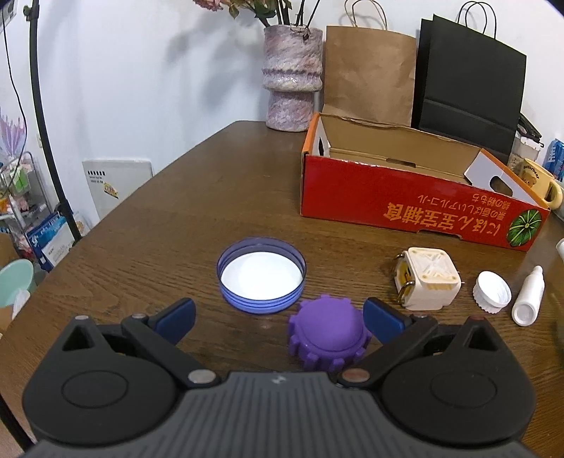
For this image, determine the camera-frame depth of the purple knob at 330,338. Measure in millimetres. Its depth is about 144 mm.
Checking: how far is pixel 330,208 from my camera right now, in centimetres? 26.2 cm, roughly.
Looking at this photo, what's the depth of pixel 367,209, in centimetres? About 25.4 cm.
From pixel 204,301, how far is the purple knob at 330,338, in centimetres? Estimated: 9.6 cm.
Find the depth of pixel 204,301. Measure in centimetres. Close to 18.5 cm.
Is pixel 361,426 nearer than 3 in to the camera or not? yep
